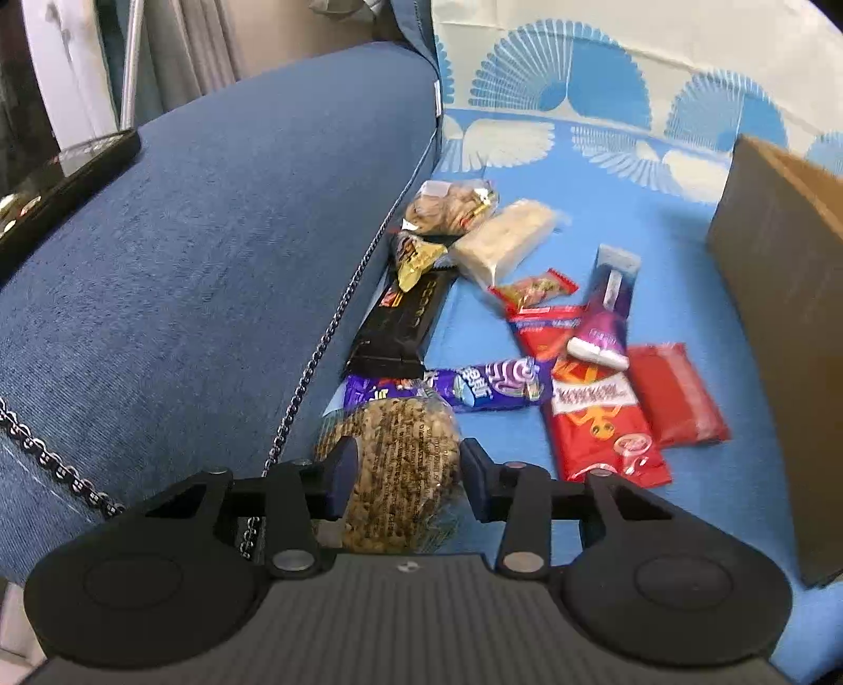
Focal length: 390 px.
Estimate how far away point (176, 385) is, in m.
0.11
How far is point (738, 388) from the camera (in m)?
0.20
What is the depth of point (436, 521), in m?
0.13
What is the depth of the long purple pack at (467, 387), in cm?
21.7
